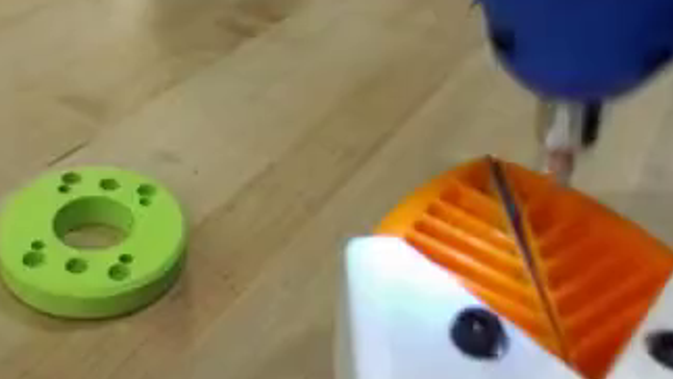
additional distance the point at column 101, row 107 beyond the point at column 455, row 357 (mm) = 357
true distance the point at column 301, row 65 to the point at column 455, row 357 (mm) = 451
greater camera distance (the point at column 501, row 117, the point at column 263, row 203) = point at column 501, row 117
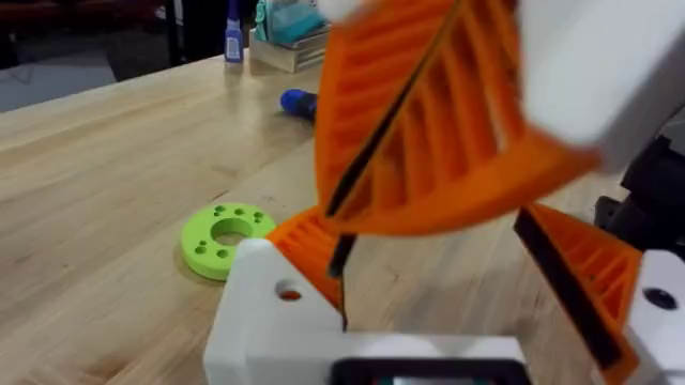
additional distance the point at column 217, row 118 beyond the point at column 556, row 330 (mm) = 222
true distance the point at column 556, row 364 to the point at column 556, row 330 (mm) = 36
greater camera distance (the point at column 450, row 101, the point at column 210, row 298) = point at column 210, row 298
